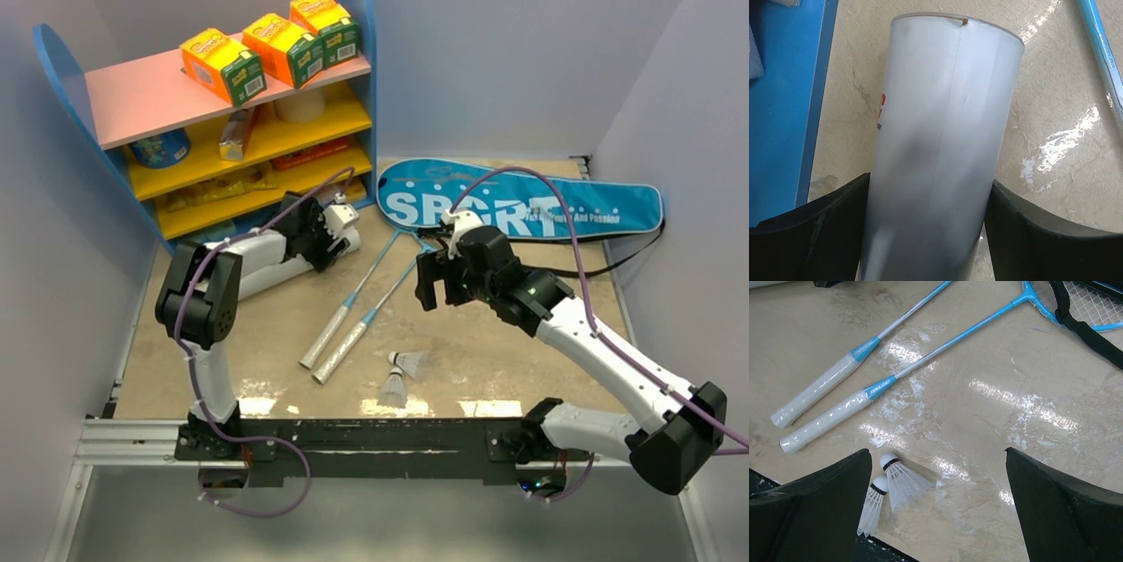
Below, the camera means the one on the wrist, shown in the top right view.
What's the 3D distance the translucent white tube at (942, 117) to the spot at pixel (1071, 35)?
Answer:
~10.7 centimeters
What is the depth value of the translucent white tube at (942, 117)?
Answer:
~8.3 centimeters
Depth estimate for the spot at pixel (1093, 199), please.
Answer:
~14.4 centimeters
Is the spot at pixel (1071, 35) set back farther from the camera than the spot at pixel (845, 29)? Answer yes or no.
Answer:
no
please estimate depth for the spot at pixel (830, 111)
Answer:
~16.6 centimeters
